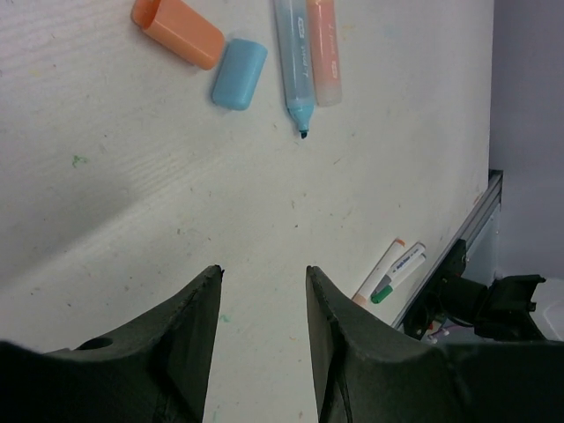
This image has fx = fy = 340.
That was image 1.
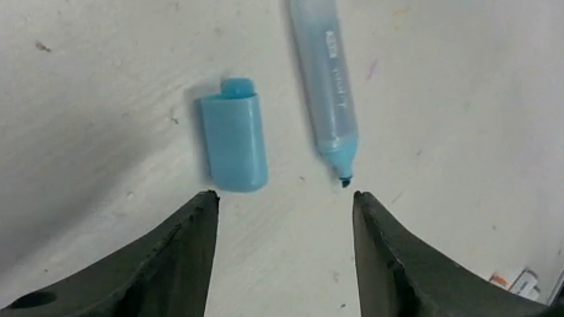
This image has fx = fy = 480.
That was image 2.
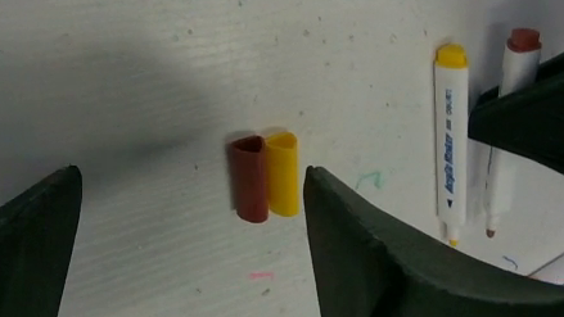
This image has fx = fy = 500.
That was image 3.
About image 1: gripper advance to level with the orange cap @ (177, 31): 10.2 centimetres
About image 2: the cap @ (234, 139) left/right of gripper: left
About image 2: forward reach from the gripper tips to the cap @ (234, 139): 4.0 centimetres
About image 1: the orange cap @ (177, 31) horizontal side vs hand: left
